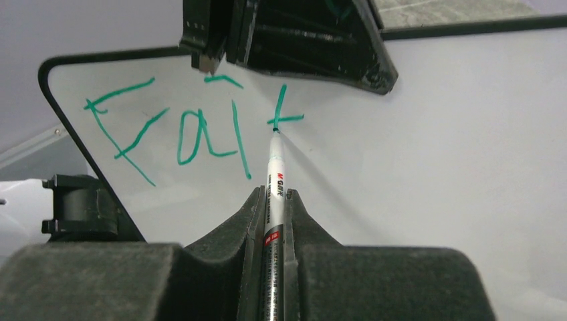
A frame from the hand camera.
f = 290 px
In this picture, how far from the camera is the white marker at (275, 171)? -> roughly 15.4 cm
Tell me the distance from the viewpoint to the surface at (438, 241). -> roughly 23.1 cm
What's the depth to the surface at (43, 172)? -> roughly 50.9 cm
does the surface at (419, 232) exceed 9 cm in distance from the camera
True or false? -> true
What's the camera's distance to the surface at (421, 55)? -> roughly 14.7 cm
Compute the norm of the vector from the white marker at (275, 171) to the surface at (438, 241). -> roughly 16.1 cm
